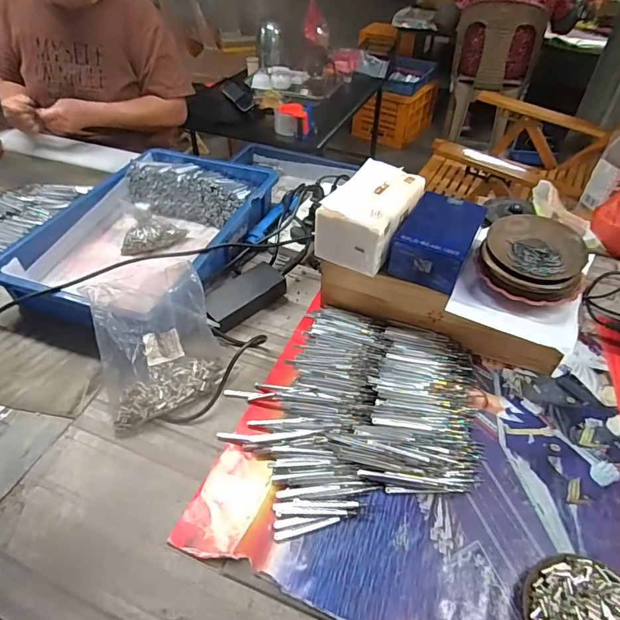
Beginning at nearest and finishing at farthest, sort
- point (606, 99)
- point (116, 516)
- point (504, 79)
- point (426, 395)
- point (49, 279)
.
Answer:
point (116, 516) → point (426, 395) → point (49, 279) → point (606, 99) → point (504, 79)

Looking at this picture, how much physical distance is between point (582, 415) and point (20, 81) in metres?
1.34

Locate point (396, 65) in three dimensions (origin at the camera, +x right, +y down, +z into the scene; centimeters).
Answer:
(46.0, -129.8, 236.0)

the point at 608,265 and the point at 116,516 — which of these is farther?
the point at 608,265

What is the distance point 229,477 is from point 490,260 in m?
0.41

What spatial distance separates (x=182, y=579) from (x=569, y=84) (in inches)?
97.36

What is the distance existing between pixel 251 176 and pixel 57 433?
1.807 feet

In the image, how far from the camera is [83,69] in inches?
39.22

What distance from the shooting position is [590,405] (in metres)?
0.57

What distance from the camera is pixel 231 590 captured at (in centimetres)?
41.5

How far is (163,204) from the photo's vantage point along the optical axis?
832 mm

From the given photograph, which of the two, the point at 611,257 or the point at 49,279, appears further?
the point at 611,257

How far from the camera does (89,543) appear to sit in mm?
442

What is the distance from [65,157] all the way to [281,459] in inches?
35.74

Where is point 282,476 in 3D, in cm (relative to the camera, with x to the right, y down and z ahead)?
(-3.0, 18.2, 48.6)

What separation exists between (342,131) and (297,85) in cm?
85.9

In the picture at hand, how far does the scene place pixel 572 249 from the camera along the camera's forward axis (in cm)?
55.4

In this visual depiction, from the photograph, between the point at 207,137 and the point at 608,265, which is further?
the point at 207,137

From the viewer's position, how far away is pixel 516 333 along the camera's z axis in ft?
1.76

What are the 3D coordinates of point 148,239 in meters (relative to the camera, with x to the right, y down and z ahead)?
(-0.274, -0.119, 0.755)

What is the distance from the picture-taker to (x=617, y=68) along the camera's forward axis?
1.42 m

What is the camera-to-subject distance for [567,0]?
5.781 feet

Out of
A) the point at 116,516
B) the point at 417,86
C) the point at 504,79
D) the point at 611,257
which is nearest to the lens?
the point at 116,516
